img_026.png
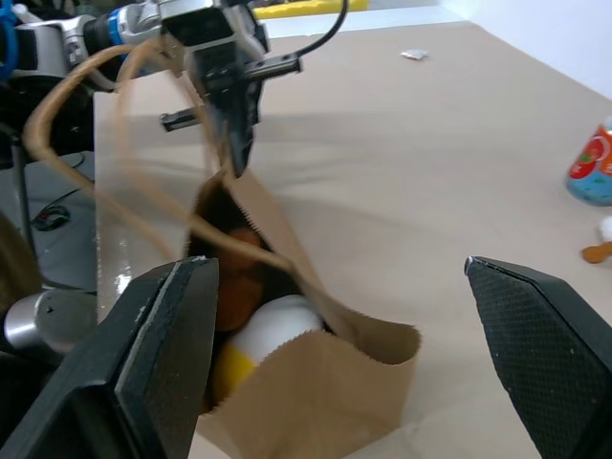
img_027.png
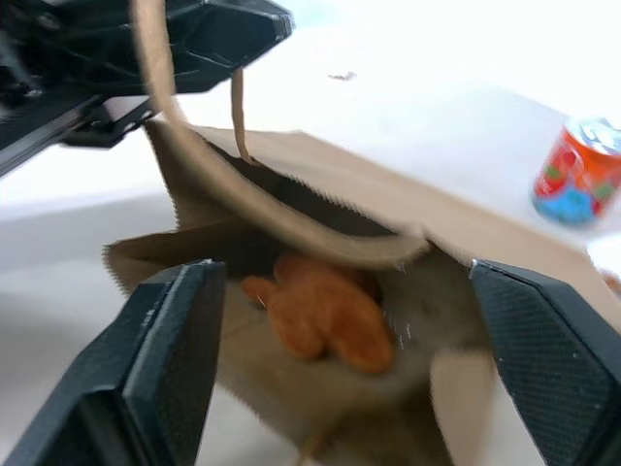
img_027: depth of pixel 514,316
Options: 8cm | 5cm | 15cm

8cm

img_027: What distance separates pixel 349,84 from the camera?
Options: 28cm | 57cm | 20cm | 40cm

57cm

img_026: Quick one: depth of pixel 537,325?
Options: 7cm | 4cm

7cm

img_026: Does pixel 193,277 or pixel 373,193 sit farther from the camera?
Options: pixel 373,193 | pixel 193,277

pixel 373,193

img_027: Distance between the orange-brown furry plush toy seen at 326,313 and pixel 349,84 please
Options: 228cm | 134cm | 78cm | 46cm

46cm

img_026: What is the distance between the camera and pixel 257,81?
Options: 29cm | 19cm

29cm

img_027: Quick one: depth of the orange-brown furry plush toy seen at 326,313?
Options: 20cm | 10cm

20cm

